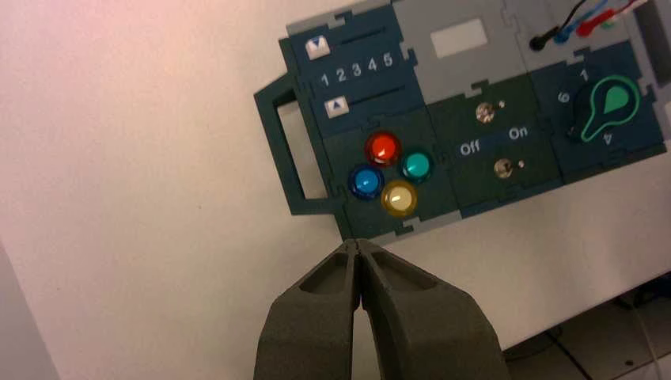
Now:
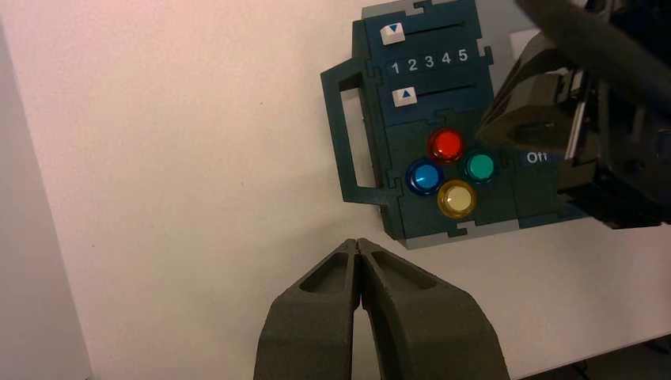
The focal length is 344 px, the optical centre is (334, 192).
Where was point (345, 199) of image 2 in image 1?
[293, 213]
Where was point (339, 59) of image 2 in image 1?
[275, 75]
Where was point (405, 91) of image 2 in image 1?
[335, 102]
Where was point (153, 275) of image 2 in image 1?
[123, 310]
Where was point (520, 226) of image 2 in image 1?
[462, 216]
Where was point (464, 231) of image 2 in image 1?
[411, 228]
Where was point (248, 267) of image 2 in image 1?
[217, 288]
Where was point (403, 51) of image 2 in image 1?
[330, 63]
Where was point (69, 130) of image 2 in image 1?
[16, 177]
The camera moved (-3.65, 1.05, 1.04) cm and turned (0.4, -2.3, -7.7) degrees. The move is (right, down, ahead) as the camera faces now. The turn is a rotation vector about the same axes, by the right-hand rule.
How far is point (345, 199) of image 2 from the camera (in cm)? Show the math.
Match in image 1: (293, 213)
Lens distortion: small
Without the rotation = (293, 213) rotated by (-0.4, 2.3, 7.7) degrees = (304, 211)
Shift in x = 304 - 345 = -41 px
Pixels from centre = 304 - 334 = -30 px
Depth = (focal length × move right - pixels from centre × move ahead) / shift = (344 × (-3.65) - (-30) × 1.04) / (-41) = (-1255.6 - (-31.2)) / (-41) = -1224.4 / (-41) = 29.9 cm
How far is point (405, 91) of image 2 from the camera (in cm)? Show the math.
Match in image 1: (335, 102)
Lens distortion: small
Without the rotation = (335, 102) rotated by (-0.4, 2.3, 7.7) degrees = (361, 106)
Shift in x = 361 - 405 = -44 px
Pixels from centre = 361 - 334 = 27 px
Depth = (focal length × move right - pixels from centre × move ahead) / shift = (344 × (-3.65) - 27 × 1.04) / (-44) = (-1255.6 - 28.08) / (-44) = -1283.68 / (-44) = 29.2 cm
